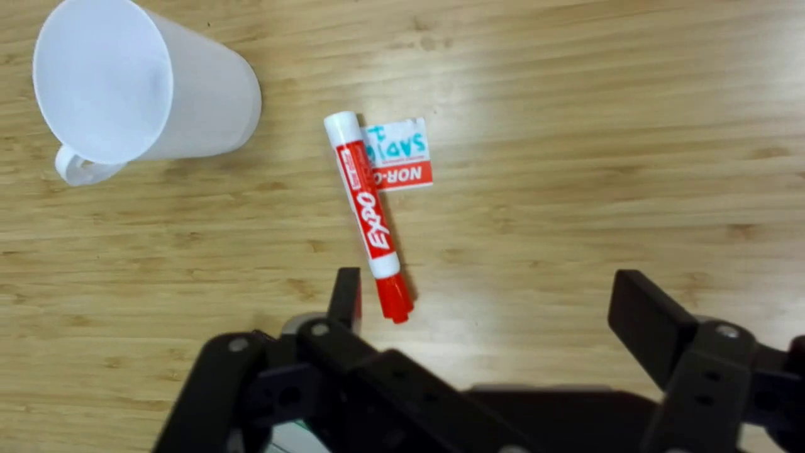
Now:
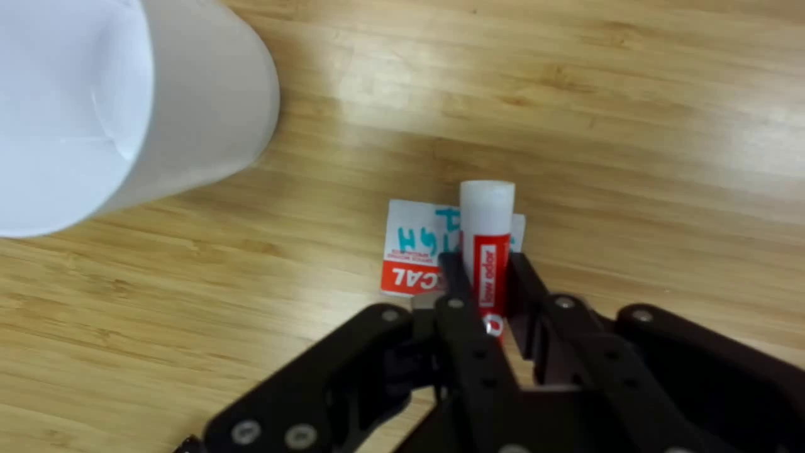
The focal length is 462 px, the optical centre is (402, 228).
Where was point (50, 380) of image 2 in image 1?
[165, 312]
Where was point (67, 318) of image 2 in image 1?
[167, 266]
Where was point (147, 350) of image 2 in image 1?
[218, 275]
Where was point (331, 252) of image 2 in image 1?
[313, 177]
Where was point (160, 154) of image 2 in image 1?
[183, 102]
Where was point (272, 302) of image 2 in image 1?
[286, 221]
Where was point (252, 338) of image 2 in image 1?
[279, 250]
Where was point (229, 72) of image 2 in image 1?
[216, 66]
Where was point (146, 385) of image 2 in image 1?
[222, 300]
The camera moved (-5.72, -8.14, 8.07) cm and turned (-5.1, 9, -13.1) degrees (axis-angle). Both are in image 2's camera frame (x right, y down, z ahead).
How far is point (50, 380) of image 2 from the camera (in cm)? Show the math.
Same point in image 1: (165, 312)
Lens distortion: small
With the camera's turn undone = (165, 312) rotated by (5.1, -9, 13.1) degrees = (57, 207)
Disparity in y = 207 - 380 = -173 px
Pixels from centre = 207 - 228 = -21 px
Depth = (focal length · move down - pixels from centre · move ahead) / disparity = (462 · (-8.14) - (-21) · 8.07) / (-173) = (-3760.68 - (-169.47)) / (-173) = -3591.21 / (-173) = 20.8 cm
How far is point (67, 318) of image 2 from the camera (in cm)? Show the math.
Same point in image 1: (167, 266)
Lens distortion: small
With the camera's turn undone = (167, 266) rotated by (5.1, -9, 13.1) degrees = (69, 158)
Disparity in y = 158 - 318 = -160 px
Pixels from centre = 158 - 228 = -70 px
Depth = (focal length · move down - pixels from centre · move ahead) / disparity = (462 · (-8.14) - (-70) · 8.07) / (-160) = (-3760.68 - (-564.9)) / (-160) = -3195.78 / (-160) = 20.0 cm
